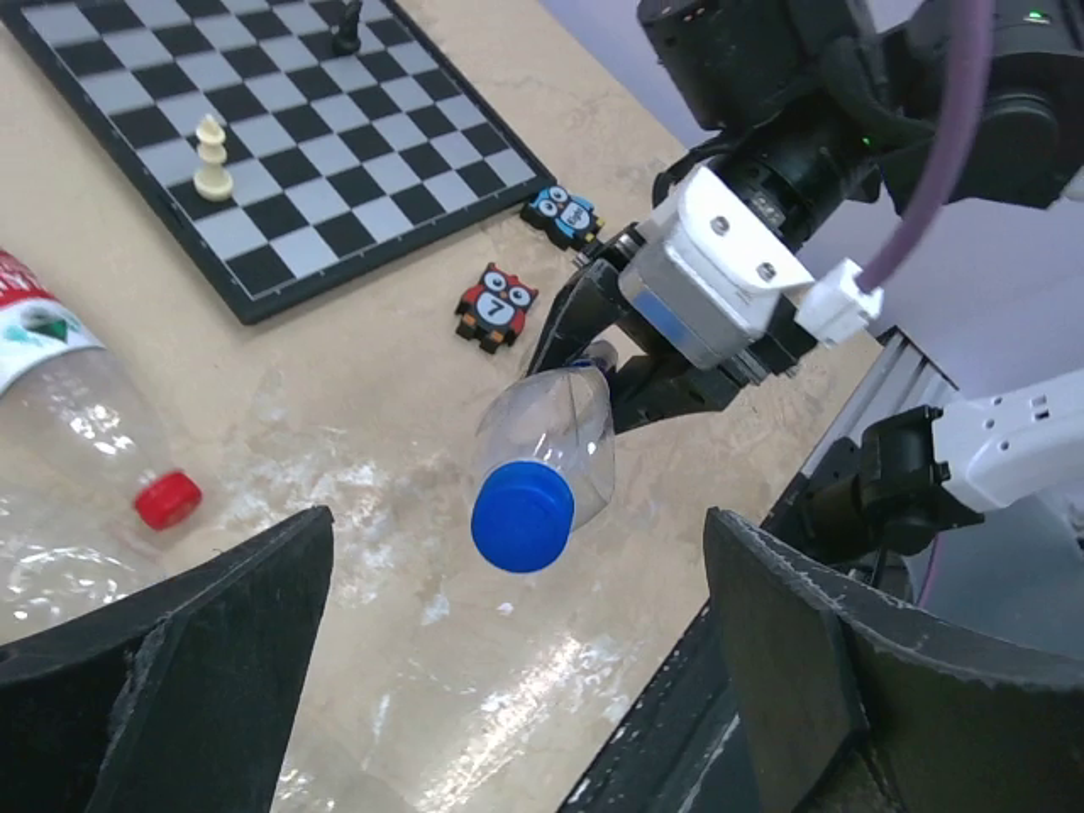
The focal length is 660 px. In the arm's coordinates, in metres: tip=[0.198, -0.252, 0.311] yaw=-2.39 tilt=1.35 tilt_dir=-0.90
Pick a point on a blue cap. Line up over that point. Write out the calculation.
Blue cap: at (525, 507)
Going straight down, the gripper lands at: (356, 675)
Offset right in the picture ≈ 0.016 m
Offset up in the picture ≈ 0.018 m
Picture right, in the arm's axes = (cos(yaw), sin(yaw)) = (cos(-2.39), sin(-2.39)) = (-0.731, -0.683)
Picture up, in the arm's axes = (-sin(yaw), cos(yaw)) = (0.683, -0.731)
Move = offset right · picture right + offset up · picture up = 0.016 · (-0.731, -0.683) + 0.018 · (0.683, -0.731) = (0.001, -0.024) m
New position = tip + move = (0.198, -0.252) + (0.001, -0.024) = (0.199, -0.276) m
Length of the move = √(0.001² + (-0.024)²) = 0.024 m
Lined up to begin with (within 0.02 m)? 0.024 ≥ 0.02, so no
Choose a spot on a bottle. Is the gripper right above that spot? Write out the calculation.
Bottle: at (70, 398)
Going straight down, the gripper lands at: (356, 675)
Offset right in the picture ≈ -0.174 m
Offset up in the picture ≈ 0.124 m
Picture right, in the arm's axes = (cos(yaw), sin(yaw)) = (cos(-2.39), sin(-2.39)) = (-0.731, -0.683)
Picture up, in the arm's axes = (-sin(yaw), cos(yaw)) = (0.683, -0.731)
Move = offset right · picture right + offset up · picture up = -0.174 · (-0.731, -0.683) + 0.124 · (0.683, -0.731) = (0.212, 0.028) m
New position = tip + move = (0.198, -0.252) + (0.212, 0.028) = (0.410, -0.224) m
Length of the move = √(0.212² + 0.028²) = 0.214 m
Lined up (within 0.02 m)? 0.214 ≥ 0.02, so no
